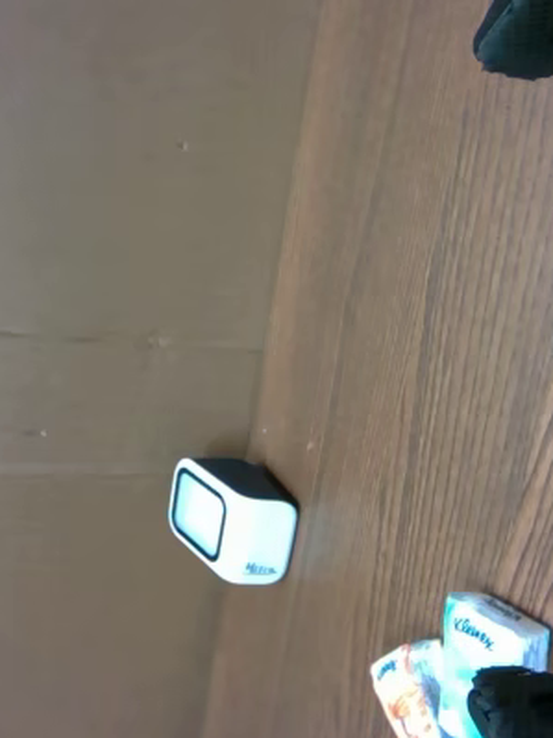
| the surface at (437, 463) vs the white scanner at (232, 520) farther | The white scanner at (232, 520) |
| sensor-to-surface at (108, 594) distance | 682 mm |
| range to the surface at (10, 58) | 488 mm |
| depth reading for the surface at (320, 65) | 559 mm |
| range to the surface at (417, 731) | 346 mm |
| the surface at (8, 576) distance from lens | 628 mm |
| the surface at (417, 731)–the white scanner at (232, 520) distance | 246 mm |
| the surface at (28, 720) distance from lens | 706 mm |
